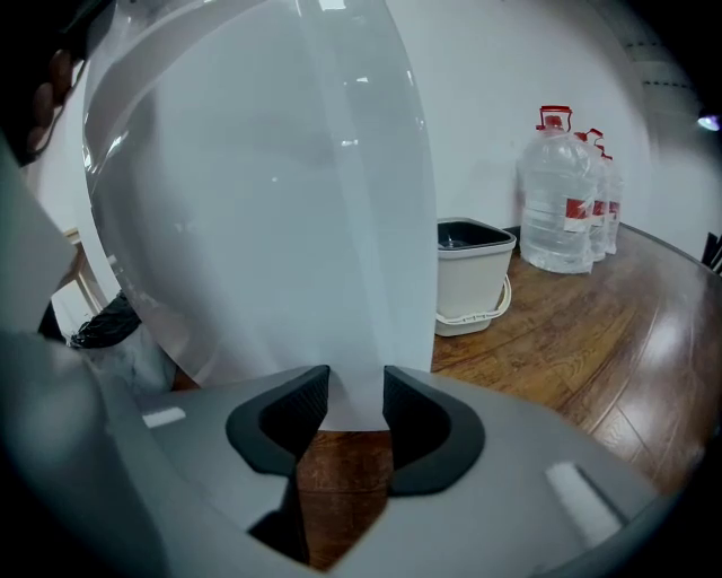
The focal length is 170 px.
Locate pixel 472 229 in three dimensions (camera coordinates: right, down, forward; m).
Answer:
(0.276, -0.137, 0.370)

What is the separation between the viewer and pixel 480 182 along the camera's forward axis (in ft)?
1.523

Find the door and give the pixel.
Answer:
(339, 227)

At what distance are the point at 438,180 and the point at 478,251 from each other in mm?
361

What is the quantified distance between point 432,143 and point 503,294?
45.4 centimetres

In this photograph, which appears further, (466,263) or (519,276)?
(519,276)

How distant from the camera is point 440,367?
268mm

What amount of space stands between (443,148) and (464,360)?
57.1cm

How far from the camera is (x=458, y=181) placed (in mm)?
457

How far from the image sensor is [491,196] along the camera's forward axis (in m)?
0.492

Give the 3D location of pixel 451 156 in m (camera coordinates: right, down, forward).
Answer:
(0.281, -0.398, 0.417)

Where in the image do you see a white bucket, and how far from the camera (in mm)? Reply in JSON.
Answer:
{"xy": [472, 276], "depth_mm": 243}

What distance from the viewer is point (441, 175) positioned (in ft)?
1.456

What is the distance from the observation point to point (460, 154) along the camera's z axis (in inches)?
16.35

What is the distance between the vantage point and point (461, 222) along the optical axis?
402 millimetres

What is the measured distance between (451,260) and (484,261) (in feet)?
0.183

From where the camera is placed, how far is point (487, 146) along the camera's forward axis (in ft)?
1.323
